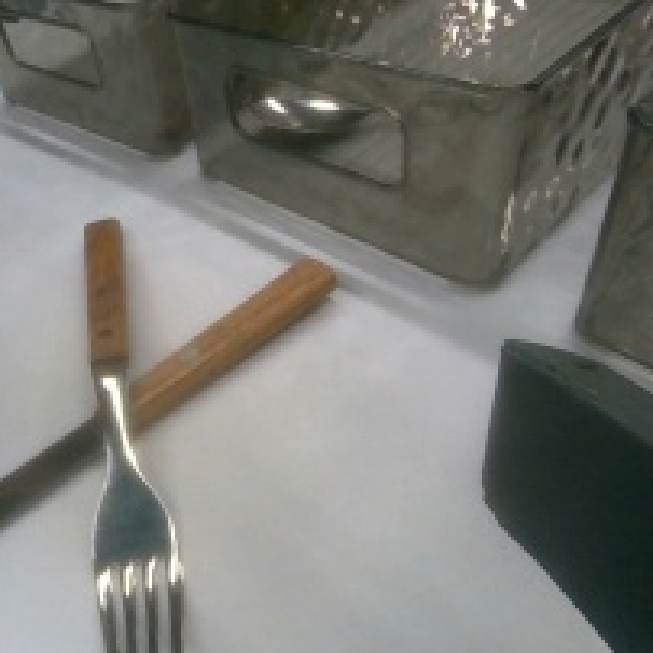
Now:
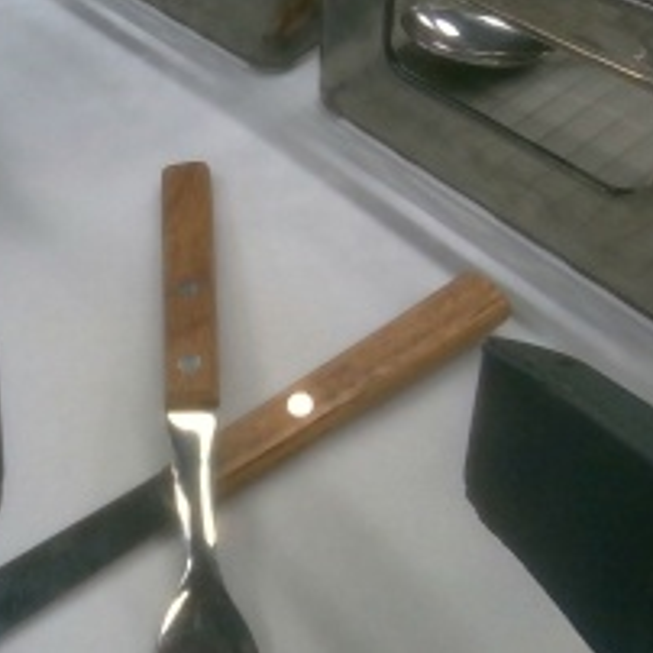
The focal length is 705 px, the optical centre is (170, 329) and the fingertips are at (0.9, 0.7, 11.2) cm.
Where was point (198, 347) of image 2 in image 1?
[112, 326]
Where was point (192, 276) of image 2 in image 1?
[106, 286]
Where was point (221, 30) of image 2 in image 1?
[124, 133]
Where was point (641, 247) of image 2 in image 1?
[423, 227]
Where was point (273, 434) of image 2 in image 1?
[171, 376]
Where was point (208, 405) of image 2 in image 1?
[121, 364]
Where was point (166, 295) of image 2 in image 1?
[89, 303]
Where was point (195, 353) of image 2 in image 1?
[109, 331]
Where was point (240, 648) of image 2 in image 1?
[154, 516]
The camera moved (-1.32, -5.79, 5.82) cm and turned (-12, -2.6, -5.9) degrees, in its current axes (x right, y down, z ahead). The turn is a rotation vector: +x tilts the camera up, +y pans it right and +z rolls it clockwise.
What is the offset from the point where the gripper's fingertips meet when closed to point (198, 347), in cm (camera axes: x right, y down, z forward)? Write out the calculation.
Same point in image 1: (112, 326)
Lens distortion: small
Without the rotation = (112, 326) rotated by (12, 2.6, 5.9) degrees = (152, 172)
Shift in y = 172 − 347 = -175 px
Pixels from centre = 172 − 329 = -157 px
Depth = (focal length × move down − pixels from centre × move ahead) ÷ shift = (705 × (-5.79) − (-157) × 5.82) ÷ (-175) = (-4081.95 − (-913.74)) ÷ (-175) = -3168.21 ÷ (-175) = 18.1 cm
Right of the camera = (x − centre x) × depth ÷ focal length = (198 − 170) × 18.1 ÷ 705 = 0.7 cm
Down from the camera = (y − centre y) × depth ÷ focal length = (347 − 329) × 18.1 ÷ 705 = 0.5 cm
Offset = (right, down, depth) − fingertips = (0.7, 0.5, 18.1) − (0.9, 0.7, 11.2) = (-0.2, -0.2, 6.9) cm
If I closed now, would that point be between the fingertips? no
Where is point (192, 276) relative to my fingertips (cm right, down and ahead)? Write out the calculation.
Same point in image 1: (106, 286)
Lens distortion: small
Without the rotation = (106, 286) rotated by (12, 2.6, 5.9) degrees = (149, 129)
Shift in y = 129 − 276 = -147 px
Pixels from centre = 129 − 329 = -200 px
Depth = (focal length × move down − pixels from centre × move ahead) ÷ shift = (705 × (-5.79) − (-200) × 5.82) ÷ (-147) = (-4081.95 − (-1164)) ÷ (-147) = -2917.95 ÷ (-147) = 19.8 cm
Right of the camera = (x − centre x) × depth ÷ focal length = (192 − 170) × 19.8 ÷ 705 = 0.6 cm
Down from the camera = (y − centre y) × depth ÷ focal length = (276 − 329) × 19.8 ÷ 705 = -1.5 cm
Offset = (right, down, depth) − fingertips = (0.6, -1.5, 19.8) − (0.9, 0.7, 11.2) = (-0.3, -2.2, 8.6) cm
If I closed now, would that point be between the fingertips? no
